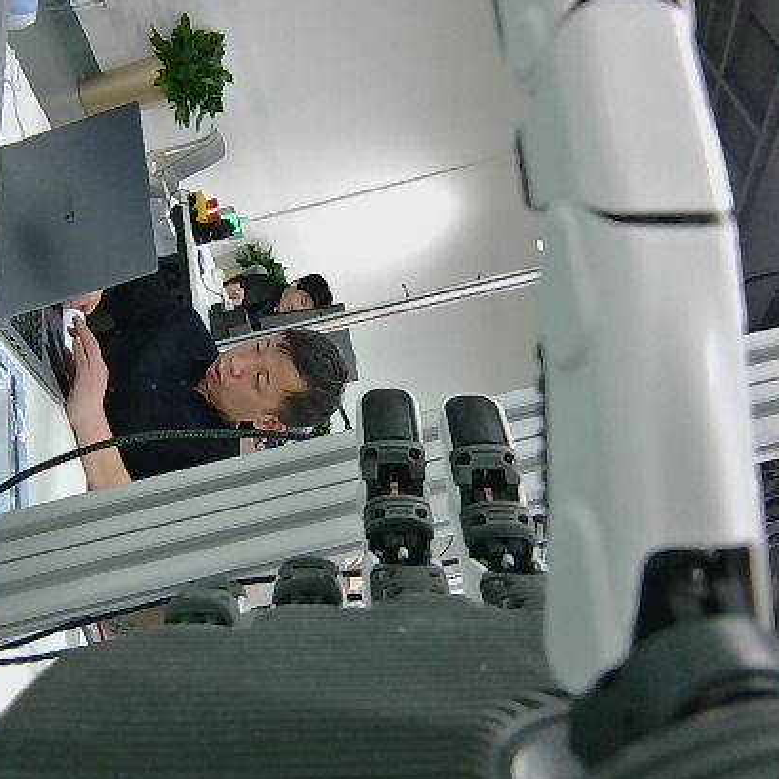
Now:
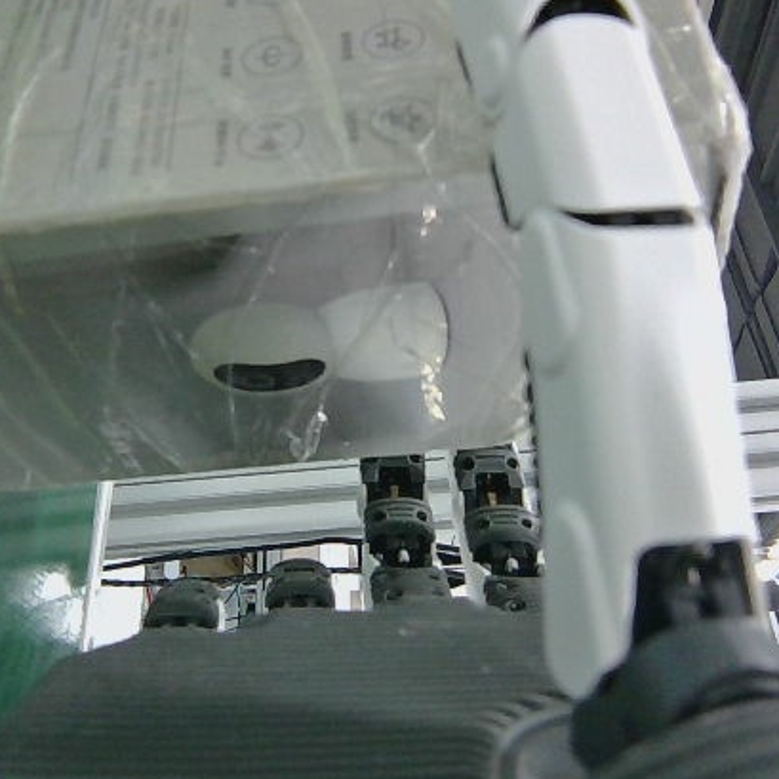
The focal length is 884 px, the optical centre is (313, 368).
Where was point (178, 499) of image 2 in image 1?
[71, 567]
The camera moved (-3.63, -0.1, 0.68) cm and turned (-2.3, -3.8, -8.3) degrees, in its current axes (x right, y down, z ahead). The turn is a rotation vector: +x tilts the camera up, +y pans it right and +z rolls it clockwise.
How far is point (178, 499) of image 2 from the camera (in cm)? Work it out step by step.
In image 1: (71, 567)
Lens distortion: small
Without the rotation = (71, 567) rotated by (2.3, 3.8, 8.3) degrees = (111, 495)
Parallax in x = 111 − 178 = -67 px
Pixels from centre = 111 − 313 = -202 px
Depth = (focal length × move right − pixels from centre × move ahead) / parallax = (884 × (-3.63) − (-202) × 0.68) / (-67) = (-3208.92 − (-137.36)) / (-67) = -3071.56 / (-67) = 45.8 cm
